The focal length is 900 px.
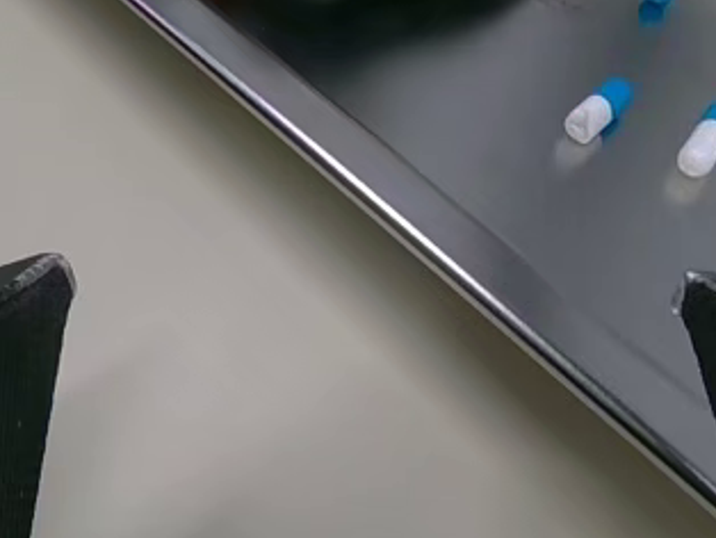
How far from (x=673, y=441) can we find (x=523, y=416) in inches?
1.13

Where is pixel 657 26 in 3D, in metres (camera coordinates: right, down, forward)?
(0.073, -0.060, 0.219)

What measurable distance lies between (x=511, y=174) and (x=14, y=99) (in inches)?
3.97

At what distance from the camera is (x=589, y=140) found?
186 millimetres

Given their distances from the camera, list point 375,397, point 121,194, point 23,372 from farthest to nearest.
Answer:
1. point 121,194
2. point 375,397
3. point 23,372

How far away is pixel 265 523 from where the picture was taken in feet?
0.406

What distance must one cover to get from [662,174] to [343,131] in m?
0.072

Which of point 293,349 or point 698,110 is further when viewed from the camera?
point 698,110

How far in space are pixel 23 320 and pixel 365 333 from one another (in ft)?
0.227

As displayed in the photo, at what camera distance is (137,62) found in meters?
0.185

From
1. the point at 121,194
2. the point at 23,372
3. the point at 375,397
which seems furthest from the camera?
the point at 121,194

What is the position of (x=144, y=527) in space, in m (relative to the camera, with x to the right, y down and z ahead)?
(-0.029, 0.035, 0.121)

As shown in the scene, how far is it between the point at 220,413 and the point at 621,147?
0.338 ft

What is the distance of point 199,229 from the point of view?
0.514 ft

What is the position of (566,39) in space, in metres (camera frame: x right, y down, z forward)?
(0.049, -0.054, 0.210)

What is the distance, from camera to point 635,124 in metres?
0.192

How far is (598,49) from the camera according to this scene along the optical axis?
0.209 metres

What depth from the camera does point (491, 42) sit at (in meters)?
0.205

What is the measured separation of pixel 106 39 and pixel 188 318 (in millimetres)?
78

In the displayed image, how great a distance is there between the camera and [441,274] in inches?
5.24

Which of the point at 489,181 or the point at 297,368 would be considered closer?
the point at 297,368

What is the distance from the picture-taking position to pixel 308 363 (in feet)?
0.464
